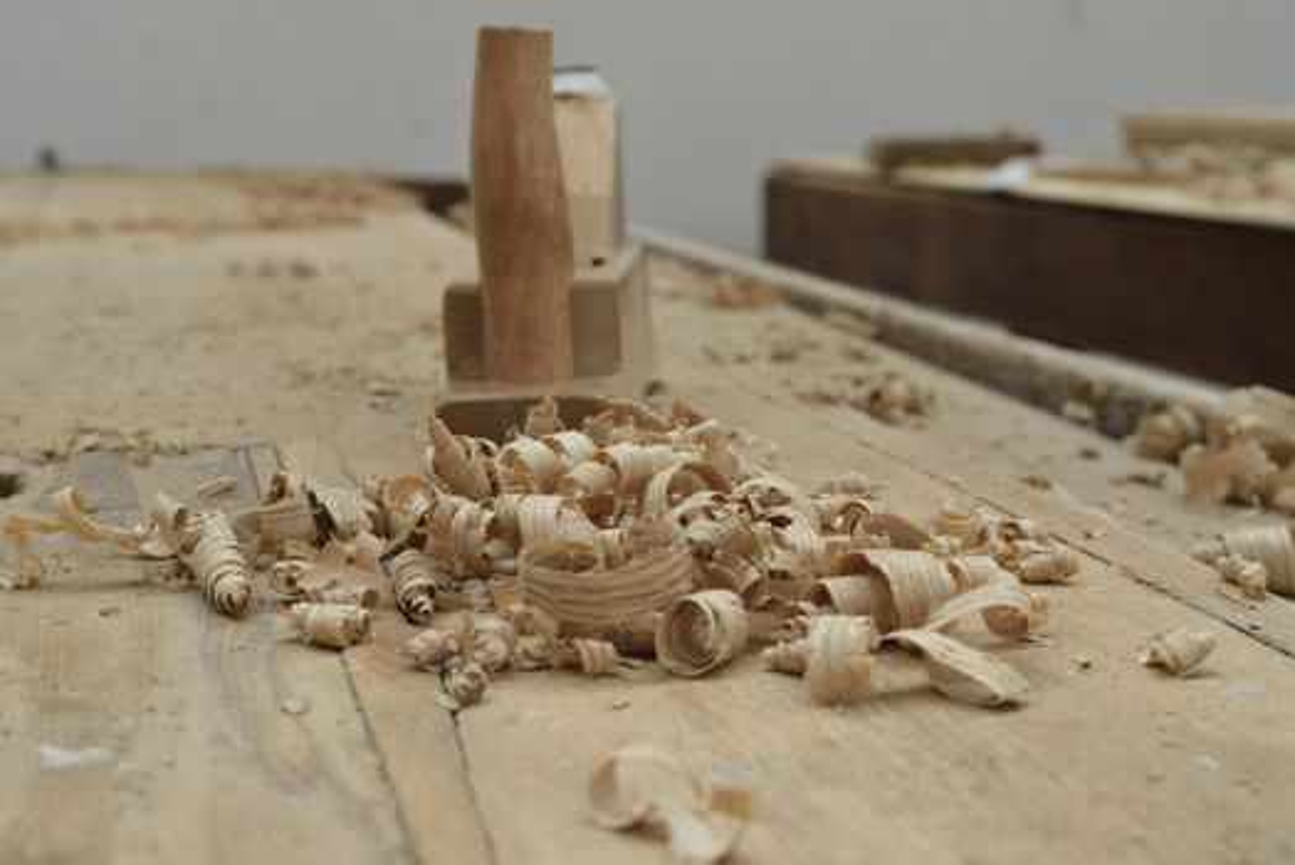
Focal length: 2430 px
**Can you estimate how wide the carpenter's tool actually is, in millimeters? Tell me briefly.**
Something like 53 mm.

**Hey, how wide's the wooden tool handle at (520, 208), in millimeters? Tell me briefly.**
The wooden tool handle at (520, 208): about 29 mm.

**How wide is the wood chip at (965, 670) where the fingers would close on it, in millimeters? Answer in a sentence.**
I'd say 12 mm.

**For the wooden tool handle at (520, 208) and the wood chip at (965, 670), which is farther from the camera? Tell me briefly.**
The wooden tool handle, by depth.

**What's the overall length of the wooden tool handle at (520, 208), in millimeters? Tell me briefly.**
Probably 113 mm.

